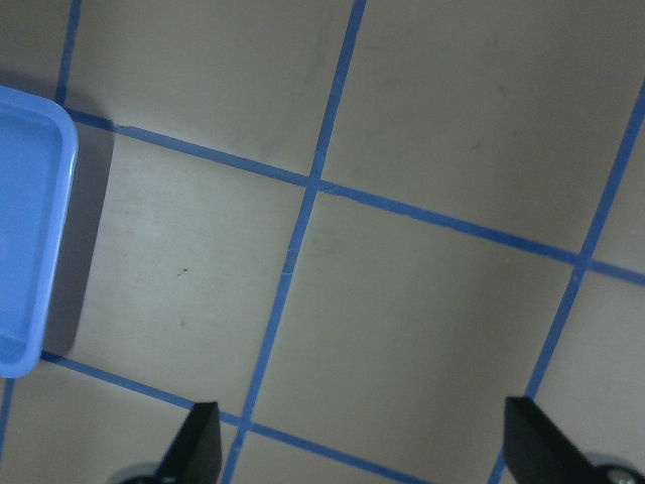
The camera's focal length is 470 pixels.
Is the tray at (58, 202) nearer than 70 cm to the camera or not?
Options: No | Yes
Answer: Yes
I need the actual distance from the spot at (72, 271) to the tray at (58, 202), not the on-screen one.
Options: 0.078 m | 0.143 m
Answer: 0.078 m
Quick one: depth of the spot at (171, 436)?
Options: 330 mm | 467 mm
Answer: 467 mm
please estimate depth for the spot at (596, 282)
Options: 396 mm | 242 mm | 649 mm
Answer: 396 mm
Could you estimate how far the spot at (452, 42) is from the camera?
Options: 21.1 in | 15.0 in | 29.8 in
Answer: 15.0 in
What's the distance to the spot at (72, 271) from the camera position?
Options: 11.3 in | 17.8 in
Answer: 17.8 in
